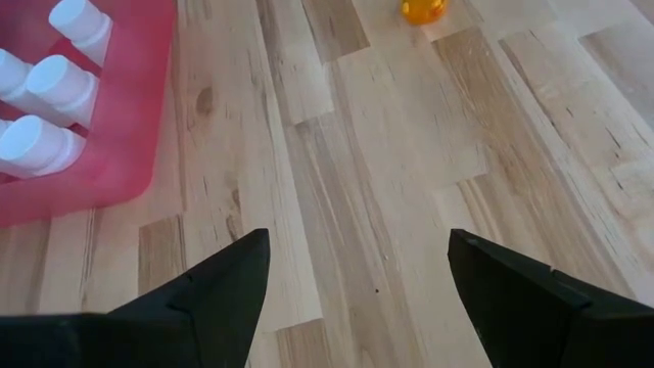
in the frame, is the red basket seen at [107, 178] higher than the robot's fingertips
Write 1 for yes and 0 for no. 1.
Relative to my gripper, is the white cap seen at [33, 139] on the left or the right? Left!
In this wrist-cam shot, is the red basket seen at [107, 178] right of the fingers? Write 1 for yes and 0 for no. 0
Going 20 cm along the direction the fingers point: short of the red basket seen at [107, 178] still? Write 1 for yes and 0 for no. 0
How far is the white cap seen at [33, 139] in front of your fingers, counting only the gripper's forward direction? It's 4.9 in.
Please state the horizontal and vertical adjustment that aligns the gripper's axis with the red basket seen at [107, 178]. You'd move 6.9 in left and 1.0 in down.
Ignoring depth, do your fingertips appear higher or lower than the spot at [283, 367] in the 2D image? The fingertips are higher in the 2D image.
